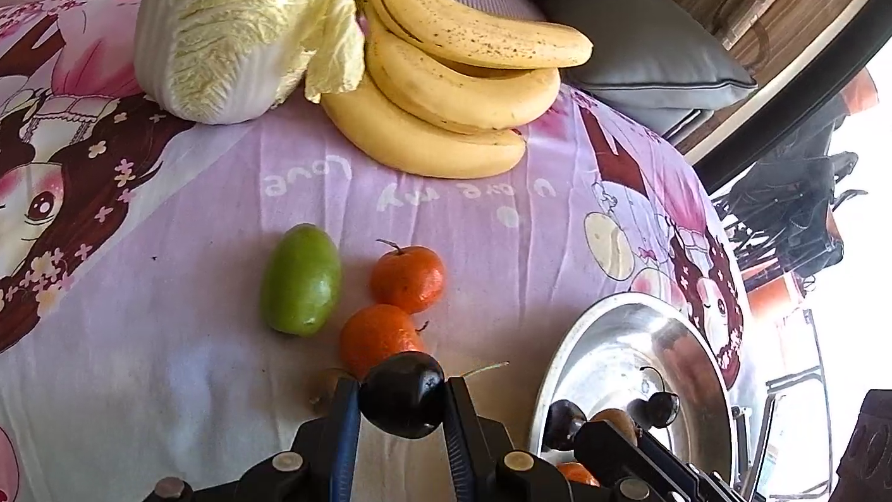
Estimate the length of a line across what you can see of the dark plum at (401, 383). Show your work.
Physical span ≈ 2.7 cm
Edges: (400, 437), (402, 352)
Span in pixels = √((402 − 400)² + (437 − 352)²) = 85 px
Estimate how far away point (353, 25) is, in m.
0.139
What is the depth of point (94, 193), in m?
0.165
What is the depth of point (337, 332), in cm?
18.4
